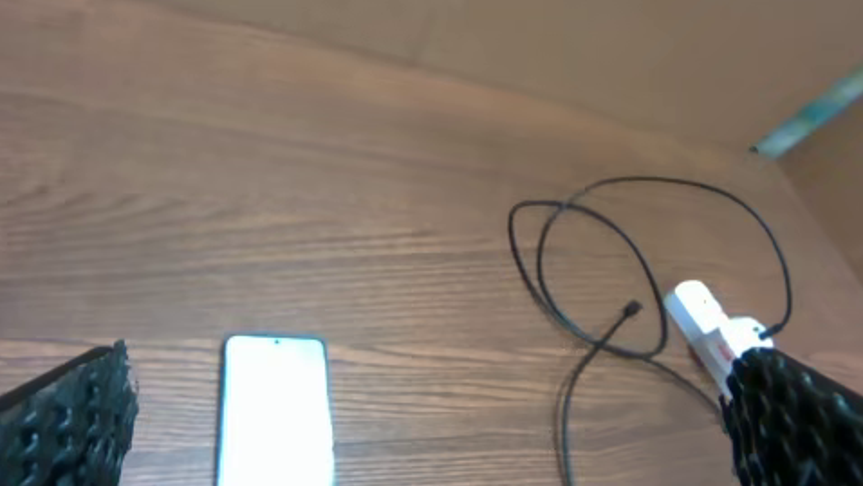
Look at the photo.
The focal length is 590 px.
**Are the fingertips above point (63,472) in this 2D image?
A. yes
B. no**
A. yes

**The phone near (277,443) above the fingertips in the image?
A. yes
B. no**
B. no

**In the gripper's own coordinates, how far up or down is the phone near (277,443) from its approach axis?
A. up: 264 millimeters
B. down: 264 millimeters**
B. down: 264 millimeters

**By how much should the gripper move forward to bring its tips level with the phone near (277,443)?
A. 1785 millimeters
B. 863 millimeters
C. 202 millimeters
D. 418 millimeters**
C. 202 millimeters

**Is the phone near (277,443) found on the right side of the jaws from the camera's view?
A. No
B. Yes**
A. No

